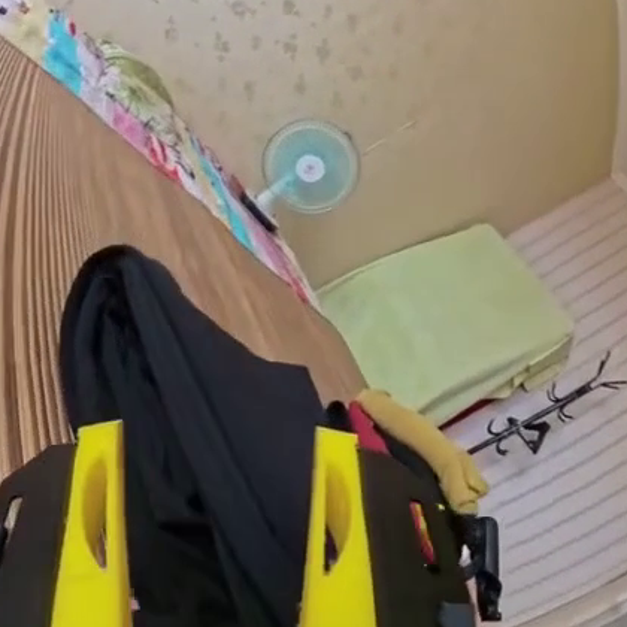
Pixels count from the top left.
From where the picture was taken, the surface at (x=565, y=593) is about 2126mm away.
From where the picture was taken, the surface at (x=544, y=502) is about 2420mm away.
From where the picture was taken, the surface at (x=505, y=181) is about 2739mm away.
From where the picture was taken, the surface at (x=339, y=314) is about 2669mm away.
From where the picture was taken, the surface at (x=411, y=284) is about 2685mm away.
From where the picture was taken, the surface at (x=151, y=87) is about 1292mm away.
